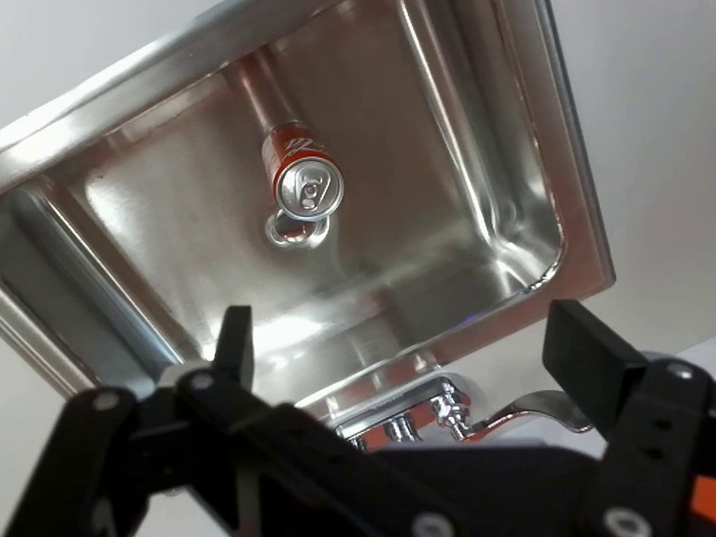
**Question:** Ignore everything else; how wide is the can at (x=303, y=170) (inches)?
**Answer:** 2 inches

**Question:** Tell me the distance between the camera and the can at (x=303, y=170). In inches, please.
**Answer:** 17 inches

